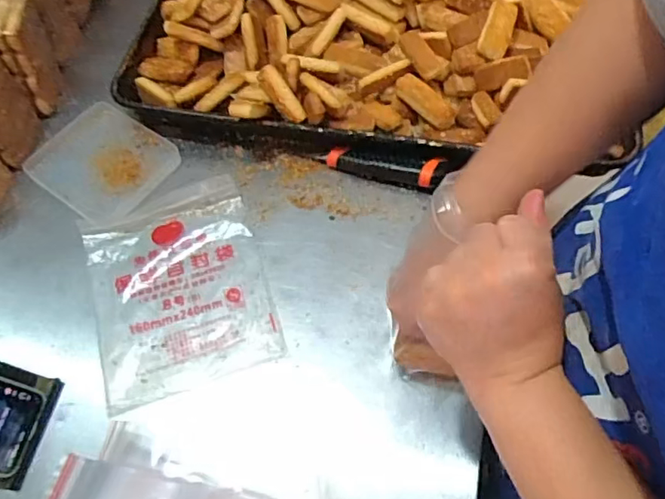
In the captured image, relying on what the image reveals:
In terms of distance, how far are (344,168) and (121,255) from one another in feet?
0.866

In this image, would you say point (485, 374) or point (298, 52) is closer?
point (485, 374)

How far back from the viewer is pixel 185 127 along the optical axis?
0.692m

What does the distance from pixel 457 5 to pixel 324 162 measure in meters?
0.254

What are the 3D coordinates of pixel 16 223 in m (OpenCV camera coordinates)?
(-0.358, -0.029, 0.636)

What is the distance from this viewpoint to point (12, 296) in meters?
0.598

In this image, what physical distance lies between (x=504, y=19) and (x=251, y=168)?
0.339 m

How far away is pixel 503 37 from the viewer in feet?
2.120

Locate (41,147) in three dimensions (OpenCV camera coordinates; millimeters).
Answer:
(-350, -123, 675)

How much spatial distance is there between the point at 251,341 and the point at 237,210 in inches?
6.19

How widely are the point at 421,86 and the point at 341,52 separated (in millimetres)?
116

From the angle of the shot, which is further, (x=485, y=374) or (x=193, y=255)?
(x=193, y=255)

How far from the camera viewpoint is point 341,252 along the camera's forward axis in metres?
0.596

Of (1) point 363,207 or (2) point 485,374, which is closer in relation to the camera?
(2) point 485,374

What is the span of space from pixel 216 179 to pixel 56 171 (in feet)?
0.641

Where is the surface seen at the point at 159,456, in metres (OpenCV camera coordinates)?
(-0.148, 0.178, 0.482)

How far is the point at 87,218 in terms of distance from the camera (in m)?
0.625

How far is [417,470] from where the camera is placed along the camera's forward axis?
19.36 inches

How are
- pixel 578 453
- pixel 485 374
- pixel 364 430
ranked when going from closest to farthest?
pixel 578 453
pixel 485 374
pixel 364 430

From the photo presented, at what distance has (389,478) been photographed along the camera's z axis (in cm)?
48.6

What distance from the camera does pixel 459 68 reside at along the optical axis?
65.1cm

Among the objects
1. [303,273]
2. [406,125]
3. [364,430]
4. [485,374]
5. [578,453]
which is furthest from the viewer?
[406,125]

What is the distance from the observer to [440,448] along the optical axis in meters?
0.502
